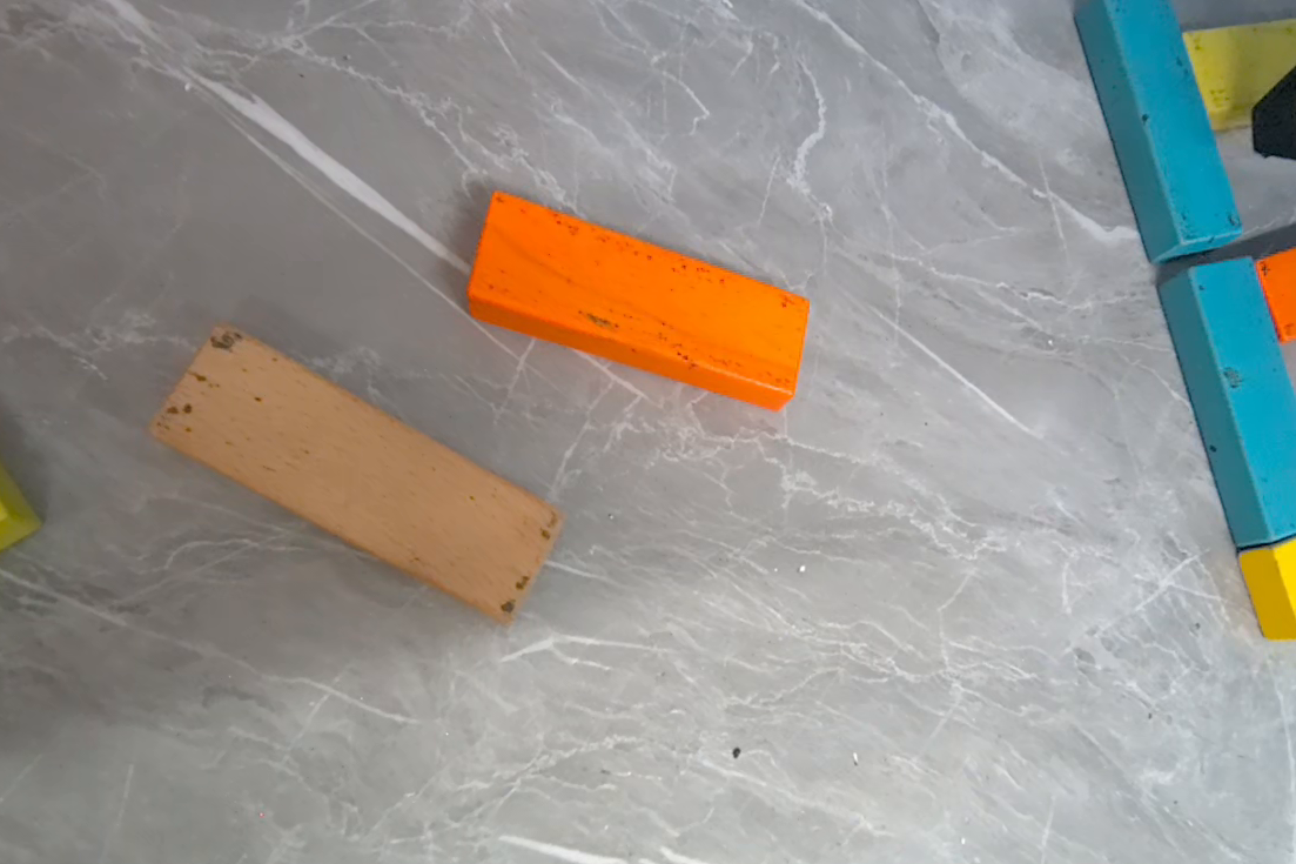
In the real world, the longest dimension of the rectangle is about 0.090 m.
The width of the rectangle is 0.034 m.
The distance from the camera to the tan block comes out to 0.184 m.
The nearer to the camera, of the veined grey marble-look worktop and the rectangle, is the veined grey marble-look worktop.
